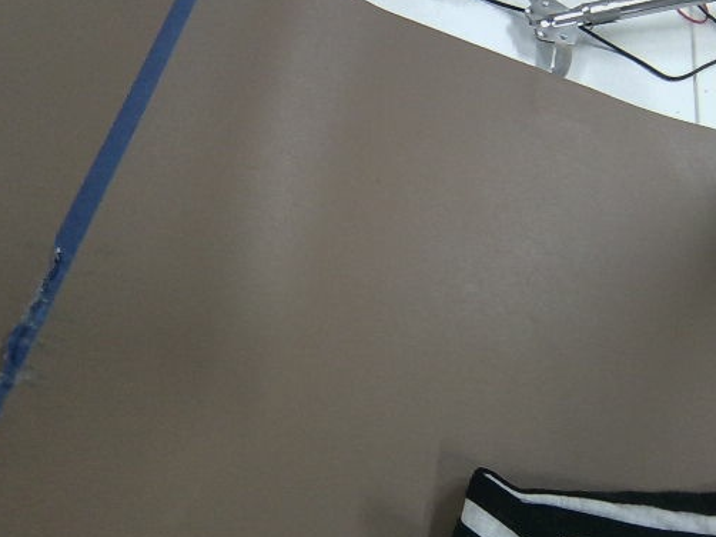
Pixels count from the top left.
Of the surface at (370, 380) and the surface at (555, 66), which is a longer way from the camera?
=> the surface at (555, 66)
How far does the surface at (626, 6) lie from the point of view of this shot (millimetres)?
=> 600 millimetres
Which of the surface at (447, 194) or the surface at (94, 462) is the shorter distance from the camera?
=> the surface at (94, 462)
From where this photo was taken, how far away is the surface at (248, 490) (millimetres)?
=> 260 millimetres
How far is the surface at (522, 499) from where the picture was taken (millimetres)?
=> 282 millimetres
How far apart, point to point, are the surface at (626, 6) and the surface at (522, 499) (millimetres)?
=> 500 millimetres
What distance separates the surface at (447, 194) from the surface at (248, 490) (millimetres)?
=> 173 millimetres
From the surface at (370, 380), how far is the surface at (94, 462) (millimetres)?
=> 112 millimetres
